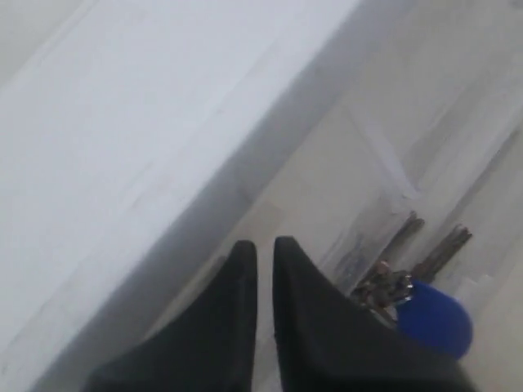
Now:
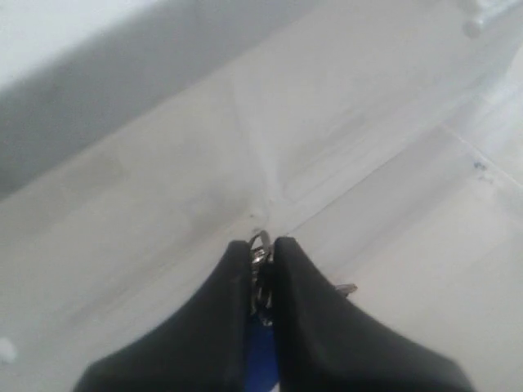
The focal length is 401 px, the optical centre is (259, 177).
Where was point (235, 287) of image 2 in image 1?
on the gripper
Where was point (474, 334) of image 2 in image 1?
out of view
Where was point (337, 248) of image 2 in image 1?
[482, 254]
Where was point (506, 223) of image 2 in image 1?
out of view
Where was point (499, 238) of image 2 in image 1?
out of view
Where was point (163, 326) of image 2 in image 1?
on the gripper
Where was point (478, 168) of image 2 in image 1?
out of view
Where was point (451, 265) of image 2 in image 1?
out of view
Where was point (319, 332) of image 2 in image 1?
on the gripper
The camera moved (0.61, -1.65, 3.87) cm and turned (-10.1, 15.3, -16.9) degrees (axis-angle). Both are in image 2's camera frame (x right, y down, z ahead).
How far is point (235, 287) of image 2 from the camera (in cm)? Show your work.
Same point in image 1: it moves with the camera, so can't triangulate
Estimated depth ≈ 8.6 cm
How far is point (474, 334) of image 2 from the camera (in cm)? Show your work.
Same point in image 1: out of view, so can't triangulate
Estimated depth ≈ 22.1 cm
